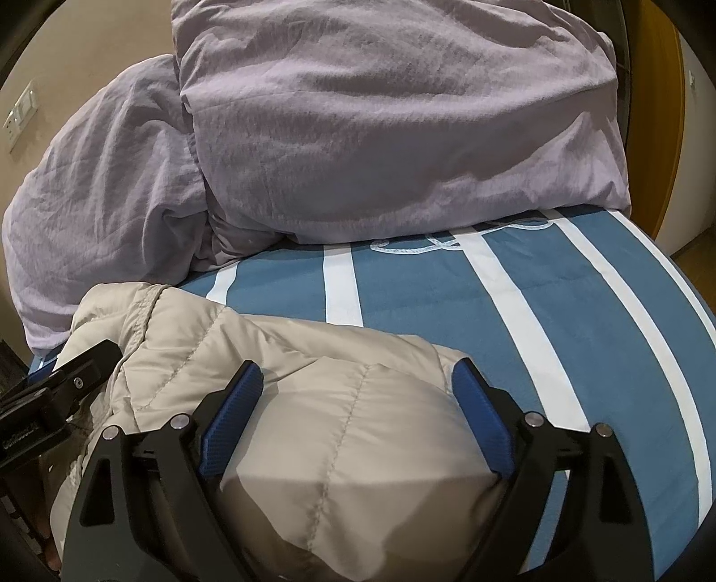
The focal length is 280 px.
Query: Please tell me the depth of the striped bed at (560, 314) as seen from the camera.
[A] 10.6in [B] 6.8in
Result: B
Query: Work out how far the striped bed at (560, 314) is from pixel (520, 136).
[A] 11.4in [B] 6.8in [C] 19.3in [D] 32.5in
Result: B
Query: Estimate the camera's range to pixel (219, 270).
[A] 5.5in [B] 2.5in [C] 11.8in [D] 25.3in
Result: C
